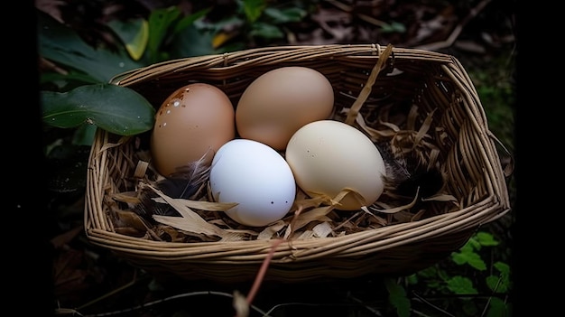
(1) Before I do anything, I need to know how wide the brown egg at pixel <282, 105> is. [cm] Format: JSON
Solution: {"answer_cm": 3.8}
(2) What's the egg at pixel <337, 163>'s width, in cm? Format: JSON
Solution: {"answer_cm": 4.1}
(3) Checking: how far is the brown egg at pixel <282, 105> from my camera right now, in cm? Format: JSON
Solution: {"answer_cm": 47.6}
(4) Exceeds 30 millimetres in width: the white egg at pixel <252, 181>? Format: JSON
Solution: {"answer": true}
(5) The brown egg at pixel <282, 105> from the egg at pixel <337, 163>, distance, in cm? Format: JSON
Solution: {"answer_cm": 5.0}
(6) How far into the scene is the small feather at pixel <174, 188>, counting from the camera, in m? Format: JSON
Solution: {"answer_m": 0.469}
